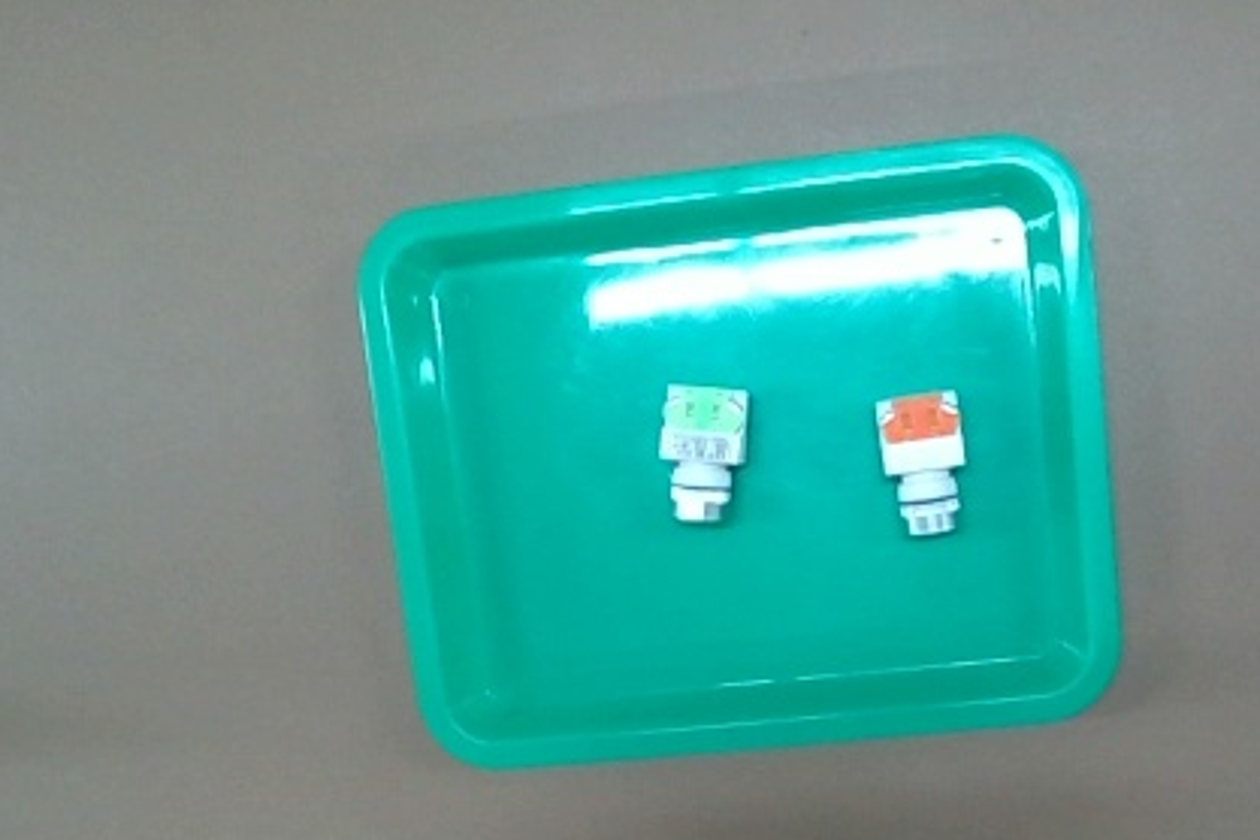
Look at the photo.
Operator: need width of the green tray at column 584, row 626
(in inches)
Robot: My estimate is 12.9 in.
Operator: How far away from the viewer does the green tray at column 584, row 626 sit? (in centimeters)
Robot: Depth: 57.5 cm.
